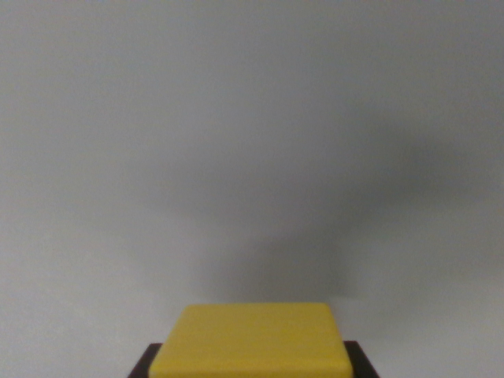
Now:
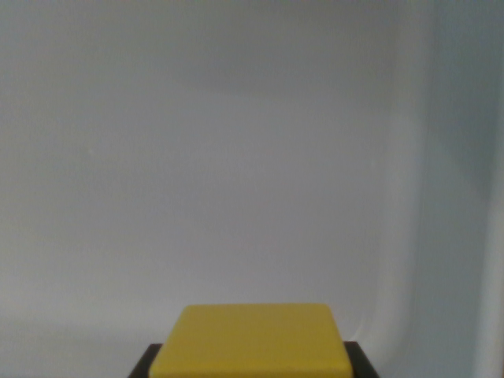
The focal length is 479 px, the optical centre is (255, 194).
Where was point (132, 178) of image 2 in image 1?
out of view
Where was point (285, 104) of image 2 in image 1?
[299, 34]
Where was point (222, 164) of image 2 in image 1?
[156, 172]
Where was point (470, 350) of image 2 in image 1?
out of view
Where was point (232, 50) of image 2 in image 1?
out of view
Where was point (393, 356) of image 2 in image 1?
out of view
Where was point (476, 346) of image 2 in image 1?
out of view
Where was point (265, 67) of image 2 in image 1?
out of view
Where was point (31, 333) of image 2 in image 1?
out of view
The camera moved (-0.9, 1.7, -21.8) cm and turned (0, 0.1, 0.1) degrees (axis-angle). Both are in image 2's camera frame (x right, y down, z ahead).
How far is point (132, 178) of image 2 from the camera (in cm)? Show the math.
In image 1: out of view, so can't triangulate
Depth ≈ 39.6 cm
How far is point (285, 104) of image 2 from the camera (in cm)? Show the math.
In image 1: (299, 34)
Lens distortion: small
With the camera's turn undone = (299, 34) rotated by (0, -0.1, -0.1) degrees = (298, 34)
Shift in y = 34 - 104 = -70 px
Pixels from centre = 34 - 194 = -160 px
Depth = (focal length * move down - pixels from centre * move ahead) / shift = (479 * 1.7 - (-160) * (-21.8)) / (-70) = (814.3 - 3488) / (-70) = -2673.7 / (-70) = 38.2 cm
